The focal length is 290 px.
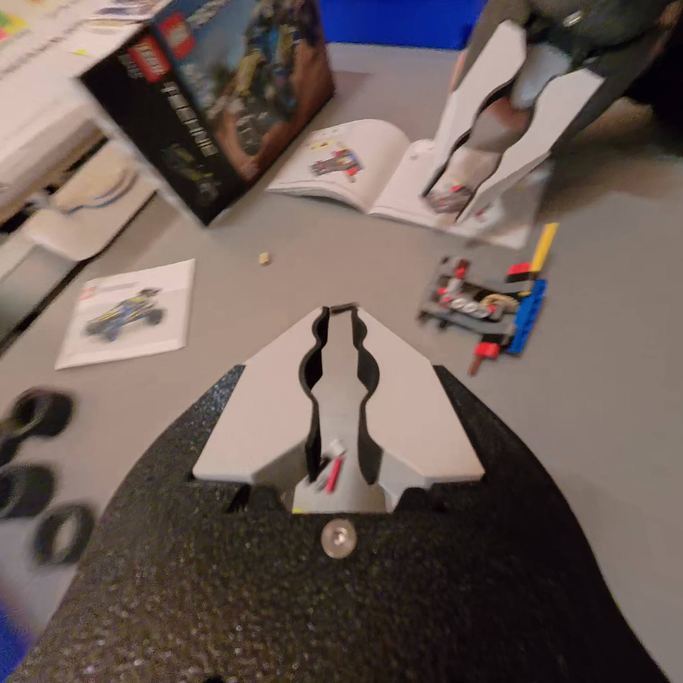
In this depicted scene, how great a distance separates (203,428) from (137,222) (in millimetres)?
389

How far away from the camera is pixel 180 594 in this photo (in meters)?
0.043

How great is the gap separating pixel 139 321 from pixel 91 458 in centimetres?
12.6

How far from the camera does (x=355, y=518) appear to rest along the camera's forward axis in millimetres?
53

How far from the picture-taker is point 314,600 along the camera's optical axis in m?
0.043

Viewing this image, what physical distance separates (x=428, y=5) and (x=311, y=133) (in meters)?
0.196

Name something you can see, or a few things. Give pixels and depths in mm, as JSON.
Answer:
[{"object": "chassis", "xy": [484, 306], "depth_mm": 195}]

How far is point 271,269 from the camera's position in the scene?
27.9cm

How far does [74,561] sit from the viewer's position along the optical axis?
205 millimetres

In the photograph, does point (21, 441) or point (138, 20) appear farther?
point (21, 441)

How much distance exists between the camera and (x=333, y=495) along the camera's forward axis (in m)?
0.190

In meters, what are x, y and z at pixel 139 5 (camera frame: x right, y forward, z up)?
(-0.150, 0.213, 0.250)

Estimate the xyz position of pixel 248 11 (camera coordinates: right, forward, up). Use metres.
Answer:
(-0.081, 0.252, 0.290)

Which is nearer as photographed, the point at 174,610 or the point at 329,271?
the point at 174,610

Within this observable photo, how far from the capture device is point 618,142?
25.4 centimetres

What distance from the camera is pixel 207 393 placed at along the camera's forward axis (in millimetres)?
85

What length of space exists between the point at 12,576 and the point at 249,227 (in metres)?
0.345

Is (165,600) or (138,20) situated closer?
(165,600)
